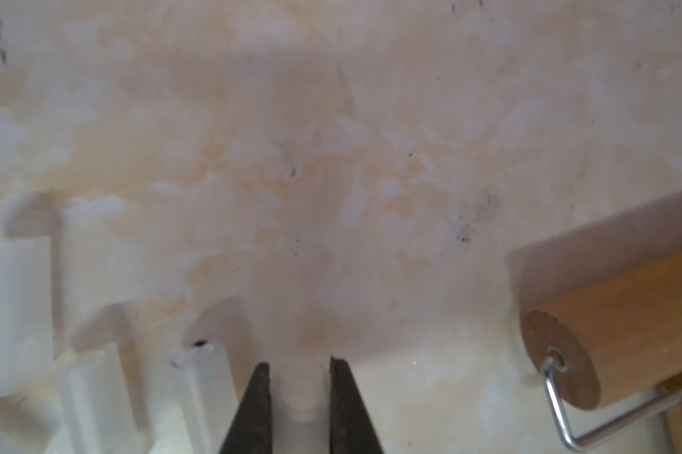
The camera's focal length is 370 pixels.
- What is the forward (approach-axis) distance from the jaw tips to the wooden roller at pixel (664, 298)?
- Roughly 1.0 in ahead of the tips.
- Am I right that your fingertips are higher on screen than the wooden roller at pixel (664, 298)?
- No.
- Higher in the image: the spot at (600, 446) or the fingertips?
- The fingertips are higher in the image.
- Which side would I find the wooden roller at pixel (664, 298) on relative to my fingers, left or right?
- It's right for the wooden roller at pixel (664, 298).
